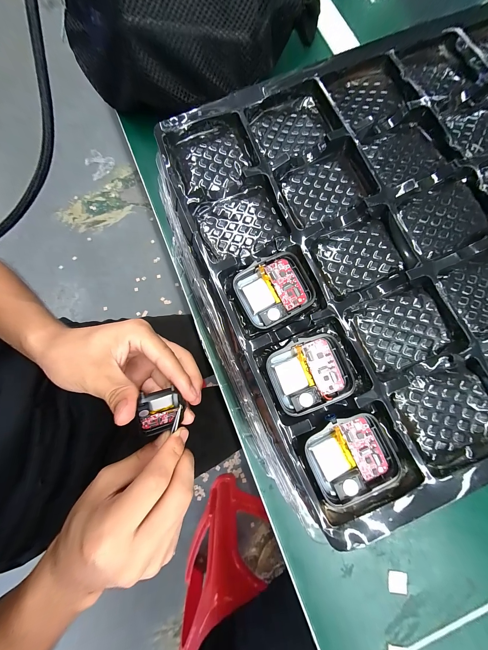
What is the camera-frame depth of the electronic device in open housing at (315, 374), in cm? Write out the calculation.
Edge pixels: (273, 388), (346, 358)
Physical size across the line of sight ~ 4.4 cm
Size in pixels = sqrt((346 - 273)**2 + (388 - 358)**2) = 79 px
Focal length ~ 220 px
Distance from the camera = focal length * physical size / size in pixels = 220 * 4.4 / 79 = 12.3 cm
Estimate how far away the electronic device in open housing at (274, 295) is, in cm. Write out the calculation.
Edge pixels: (244, 310), (307, 277)
Physical size across the line of sight ~ 4.2 cm
Size in pixels = sqrt((307 - 244)**2 + (310 - 277)**2) = 71 px
Distance from the camera = focal length * physical size / size in pixels = 220 * 4.2 / 71 = 13.0 cm
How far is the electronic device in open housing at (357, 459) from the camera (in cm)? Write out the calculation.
Edge pixels: (312, 473), (388, 438)
Physical size across the line of sight ~ 4.3 cm
Size in pixels = sqrt((388 - 312)**2 + (473 - 438)**2) = 84 px
Distance from the camera = focal length * physical size / size in pixels = 220 * 4.3 / 84 = 11.3 cm
